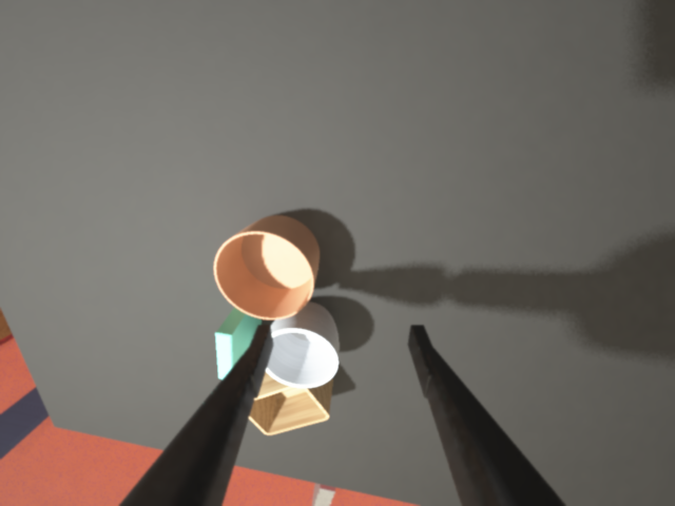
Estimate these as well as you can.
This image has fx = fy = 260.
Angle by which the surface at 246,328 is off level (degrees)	90°
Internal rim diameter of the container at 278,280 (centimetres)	6.2 cm
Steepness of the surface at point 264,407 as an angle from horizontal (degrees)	90°
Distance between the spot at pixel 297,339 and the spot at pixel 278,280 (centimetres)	6.4 cm
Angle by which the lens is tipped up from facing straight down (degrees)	25°
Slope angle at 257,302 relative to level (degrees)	88°
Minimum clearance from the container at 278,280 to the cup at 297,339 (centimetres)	0.8 cm
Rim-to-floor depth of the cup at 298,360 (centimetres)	4.0 cm
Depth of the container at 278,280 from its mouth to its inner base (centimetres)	3.5 cm
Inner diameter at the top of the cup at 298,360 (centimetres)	5.3 cm
